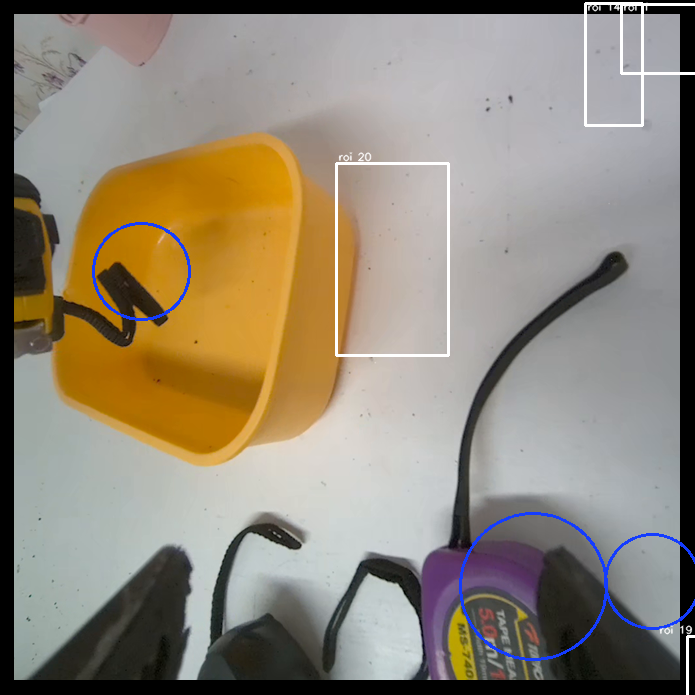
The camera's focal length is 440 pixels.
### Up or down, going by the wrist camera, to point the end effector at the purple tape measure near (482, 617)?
down

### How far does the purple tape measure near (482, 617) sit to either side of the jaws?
right by 0.047 m

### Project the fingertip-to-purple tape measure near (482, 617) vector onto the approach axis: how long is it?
0.038 m

